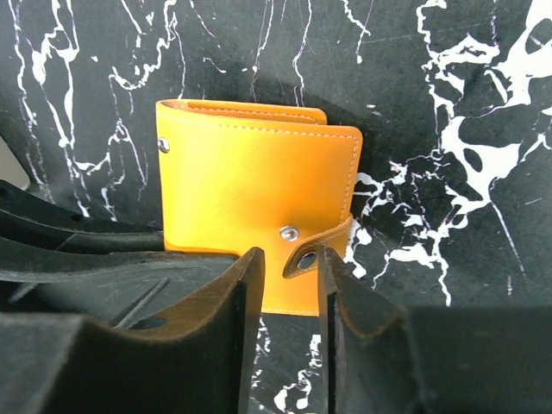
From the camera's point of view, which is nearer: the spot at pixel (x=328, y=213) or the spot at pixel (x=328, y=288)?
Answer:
The spot at pixel (x=328, y=288)
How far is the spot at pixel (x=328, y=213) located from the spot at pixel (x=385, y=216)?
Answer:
2.5 centimetres
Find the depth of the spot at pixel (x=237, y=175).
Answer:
15.3 centimetres
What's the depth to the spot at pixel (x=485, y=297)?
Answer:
15.0 centimetres
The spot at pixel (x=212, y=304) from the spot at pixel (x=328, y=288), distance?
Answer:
3.1 centimetres
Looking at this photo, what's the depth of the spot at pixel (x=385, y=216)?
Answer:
15.9 centimetres
